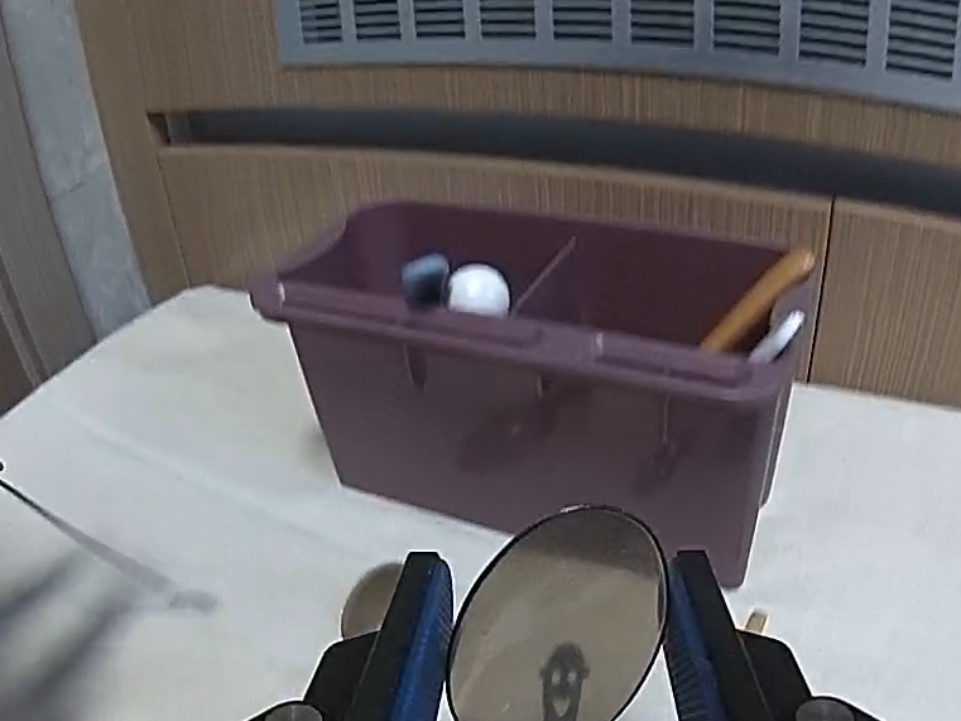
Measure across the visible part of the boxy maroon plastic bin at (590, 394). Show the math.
Actual size ~ 12.2 cm
Edges: (481, 522), (553, 219)
Size in the image = sqrt((553 - 481)**2 + (522 - 219)**2) = 311 px
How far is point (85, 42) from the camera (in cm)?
44.7
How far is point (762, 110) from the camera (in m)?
0.32
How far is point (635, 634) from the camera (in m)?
0.13
